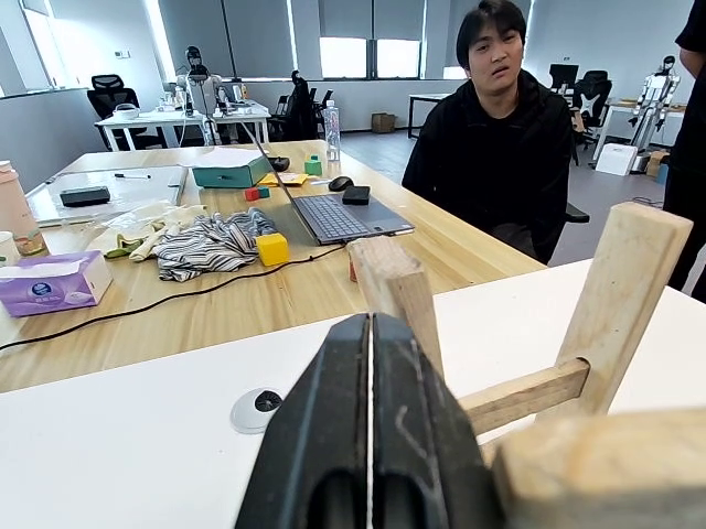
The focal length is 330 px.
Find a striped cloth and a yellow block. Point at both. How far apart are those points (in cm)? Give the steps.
Striped cloth: pixel (216, 245), depth ~ 64.7 cm
Yellow block: pixel (273, 248), depth ~ 63.7 cm
Difference across the image ~ 11.2 cm
Depth difference = 64.7 - 63.7 = 1.0 cm
Straight-line distance = sqrt(difference across the image**2 + depth difference**2) = sqrt(11.2**2 + 1.0**2) = 11.2 cm
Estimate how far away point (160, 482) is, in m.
0.300
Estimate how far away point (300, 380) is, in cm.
6.9
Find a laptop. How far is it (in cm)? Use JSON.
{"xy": [334, 220], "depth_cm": 81.2}
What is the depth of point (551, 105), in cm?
102.5
